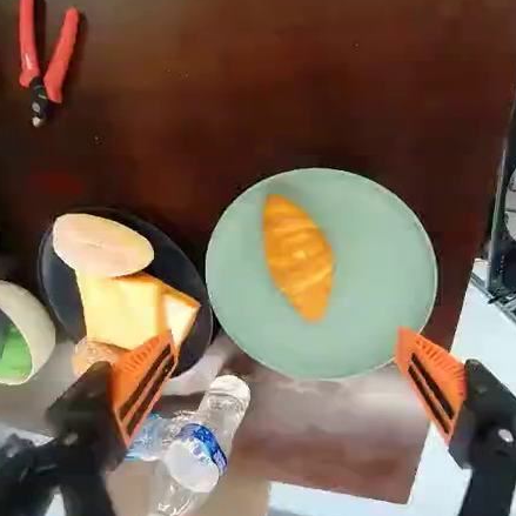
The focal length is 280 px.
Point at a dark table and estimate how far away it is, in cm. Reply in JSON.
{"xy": [309, 58], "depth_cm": 24.8}
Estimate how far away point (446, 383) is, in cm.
12.9
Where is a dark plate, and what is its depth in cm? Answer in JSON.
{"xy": [200, 335], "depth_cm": 38.2}
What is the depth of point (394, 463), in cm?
42.1
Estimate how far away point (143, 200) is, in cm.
33.1
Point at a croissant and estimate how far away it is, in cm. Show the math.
Location: (297, 259)
Opposite edges: (296, 204), (301, 316)
Apparent size = sqrt((301 - 296)^2 + (316 - 204)^2) = 112 px
Real size ≈ 11.9 cm
Depth = focal length * real size / apparent size = 280 * 11.9 / 112 = 29.8 cm
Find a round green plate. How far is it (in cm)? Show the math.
Location: (387, 270)
Opposite edges: (243, 350), (396, 197)
Apparent size = sqrt((396 - 243)^2 + (350 - 197)^2) = 216 px
Real size ≈ 25.3 cm
Depth = focal length * real size / apparent size = 280 * 25.3 / 216 = 32.8 cm
